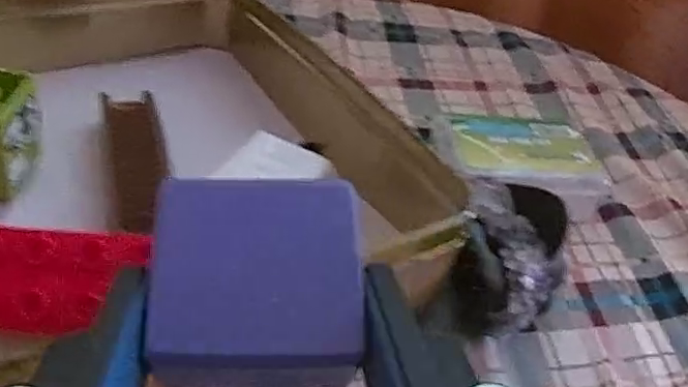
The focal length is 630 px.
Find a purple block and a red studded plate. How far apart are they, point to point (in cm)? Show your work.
Purple block: pixel (253, 285), depth ≈ 10.8 cm
Red studded plate: pixel (45, 269), depth ≈ 16.9 cm
Offset across the image ≈ 6.1 cm
Depth offset = 16.9 - 10.8 = 6.1 cm
Straight-line distance = sqrt(offset across the image^2 + depth offset^2) = sqrt(6.1^2 + 6.1^2) = 8.6 cm
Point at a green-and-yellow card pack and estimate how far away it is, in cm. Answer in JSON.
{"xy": [526, 147], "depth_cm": 26.8}
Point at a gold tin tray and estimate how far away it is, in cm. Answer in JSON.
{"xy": [355, 88], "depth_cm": 24.8}
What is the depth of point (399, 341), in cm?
9.1
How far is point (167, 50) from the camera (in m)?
0.332
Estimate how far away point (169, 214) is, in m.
0.117
